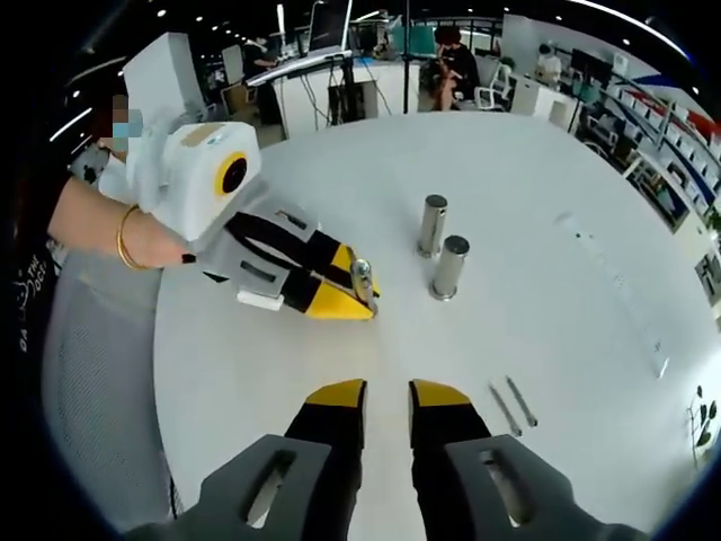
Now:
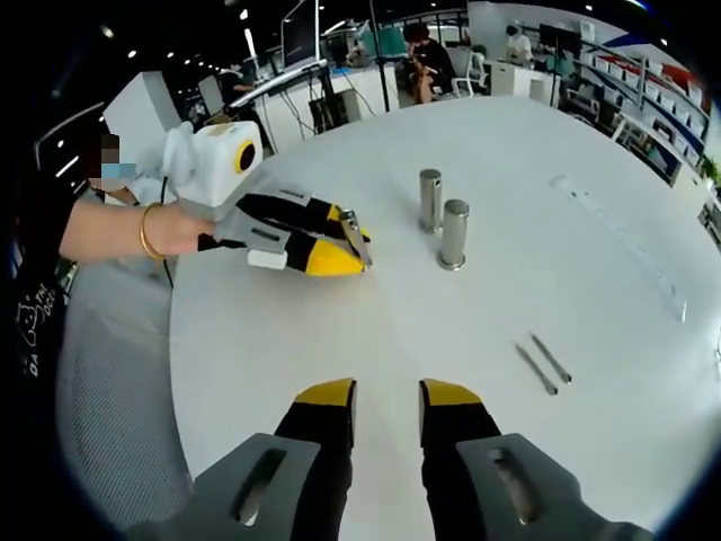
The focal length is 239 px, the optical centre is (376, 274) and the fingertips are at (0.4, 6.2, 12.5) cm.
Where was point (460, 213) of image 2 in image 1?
[459, 253]
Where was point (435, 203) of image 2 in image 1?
[436, 230]
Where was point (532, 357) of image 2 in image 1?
[503, 399]
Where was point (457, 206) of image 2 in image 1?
[458, 243]
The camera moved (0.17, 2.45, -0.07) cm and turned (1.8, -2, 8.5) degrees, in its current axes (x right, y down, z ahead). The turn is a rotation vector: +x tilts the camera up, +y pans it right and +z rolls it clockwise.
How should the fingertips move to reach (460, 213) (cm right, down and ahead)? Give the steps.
In image 1: (459, 253)
Lens distortion: small
Corrected for the turn = (459, 253) rotated by (-1.8, 2, -8.5) degrees = (465, 248)
Parallax in y = 248 − 213 = 35 px
Pixels from centre = 248 − 274 = -26 px
Depth = (focal length × move down − pixels from centre × move ahead) ÷ parallax = (239 × 2.45 − (-26) × (-0.07)) ÷ 35 = (585.55 − 1.82) ÷ 35 = 583.73 ÷ 35 = 16.7 cm
Right of the camera ≈ 6.3 cm
Down from the camera ≈ -4.5 cm
From the fingertips = (right, down, depth) − fingertips = (6.3, -4.5, 16.7) − (0.4, 6.2, 12.5) = (5.9, -10.7, 4.2) cm
Between the fingers? no
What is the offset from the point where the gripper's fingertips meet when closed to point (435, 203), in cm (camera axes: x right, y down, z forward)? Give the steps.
In image 1: (436, 230)
Lens distortion: too large to triangulate
Depth ≈ 21.3 cm
Right of the camera ≈ 5.5 cm
Down from the camera ≈ -6.7 cm
From the fingertips = (right, down, depth) − fingertips = (5.5, -6.7, 21.3) − (0.4, 6.2, 12.5) = (5.1, -12.9, 8.8) cm
Between the fingers? no
